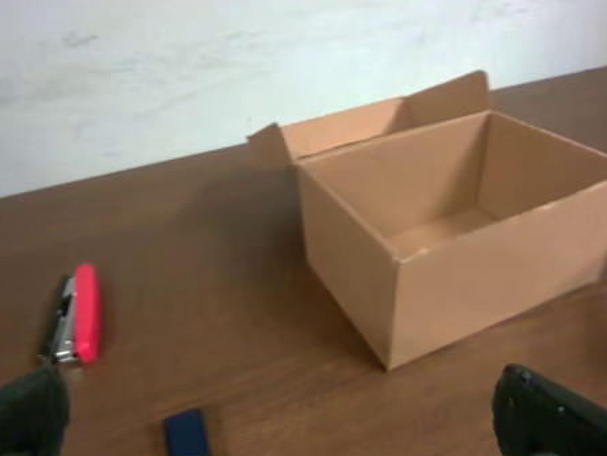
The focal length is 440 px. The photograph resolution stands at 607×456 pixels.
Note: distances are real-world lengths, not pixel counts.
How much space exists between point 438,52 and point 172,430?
2.048 ft

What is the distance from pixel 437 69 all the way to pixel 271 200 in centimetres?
36.6

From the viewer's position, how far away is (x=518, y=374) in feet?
0.29

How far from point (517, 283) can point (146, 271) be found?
1.032 feet

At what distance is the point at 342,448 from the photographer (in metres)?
0.26

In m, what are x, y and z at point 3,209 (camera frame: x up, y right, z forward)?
(0.024, -0.381, 0.537)

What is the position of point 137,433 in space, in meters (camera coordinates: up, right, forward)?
(-0.133, -0.108, 0.277)

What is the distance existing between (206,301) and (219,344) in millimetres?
51

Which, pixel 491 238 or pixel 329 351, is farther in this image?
pixel 329 351

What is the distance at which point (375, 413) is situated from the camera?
0.28 metres

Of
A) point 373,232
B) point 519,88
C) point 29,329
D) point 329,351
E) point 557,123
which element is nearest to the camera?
point 373,232

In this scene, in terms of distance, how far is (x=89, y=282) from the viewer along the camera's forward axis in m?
0.37

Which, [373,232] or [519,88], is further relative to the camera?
[519,88]

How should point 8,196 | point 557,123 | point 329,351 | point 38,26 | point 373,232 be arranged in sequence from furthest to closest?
point 557,123 → point 8,196 → point 38,26 → point 329,351 → point 373,232

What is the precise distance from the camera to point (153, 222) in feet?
1.58

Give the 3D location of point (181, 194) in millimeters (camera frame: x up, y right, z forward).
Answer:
(41, -148, 529)

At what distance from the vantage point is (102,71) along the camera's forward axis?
0.53m

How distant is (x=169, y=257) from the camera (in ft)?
1.40

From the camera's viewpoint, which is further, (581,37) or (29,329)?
(581,37)

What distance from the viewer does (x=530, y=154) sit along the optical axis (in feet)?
1.22

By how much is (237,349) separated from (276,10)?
1.429ft

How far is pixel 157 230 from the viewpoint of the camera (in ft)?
1.54

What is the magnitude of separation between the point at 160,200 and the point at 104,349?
0.737ft
